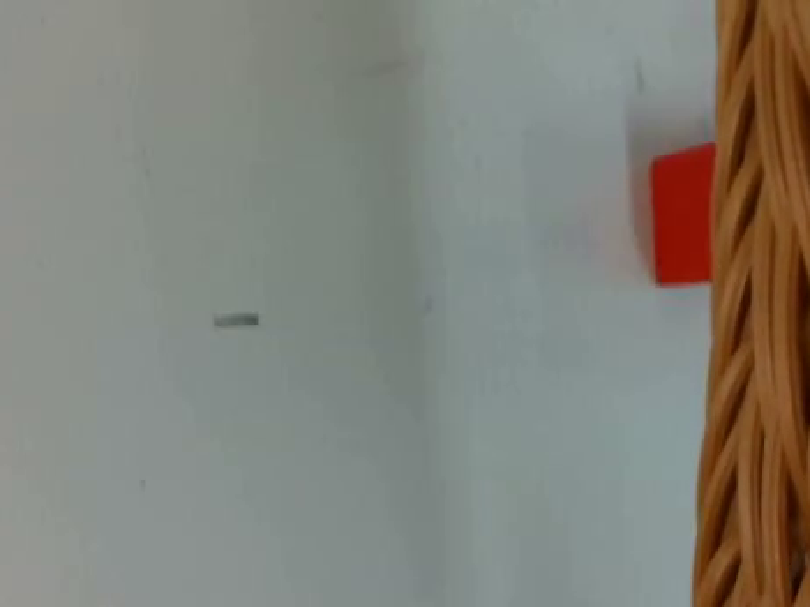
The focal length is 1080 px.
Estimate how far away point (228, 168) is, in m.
0.316
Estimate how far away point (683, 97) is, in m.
0.407
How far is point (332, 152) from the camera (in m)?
0.334
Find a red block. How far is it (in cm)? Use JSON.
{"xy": [680, 175], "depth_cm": 39.2}
